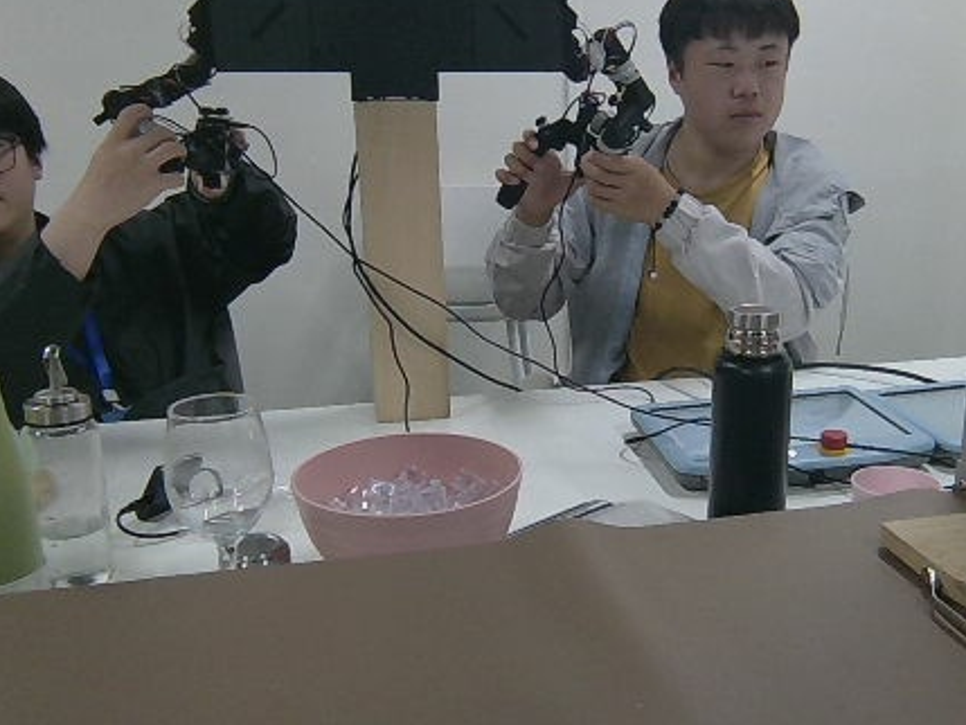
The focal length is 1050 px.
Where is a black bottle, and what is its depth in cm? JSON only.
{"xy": [755, 368], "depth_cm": 90.5}
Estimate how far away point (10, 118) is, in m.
1.331
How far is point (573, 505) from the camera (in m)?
1.066
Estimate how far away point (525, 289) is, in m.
1.620
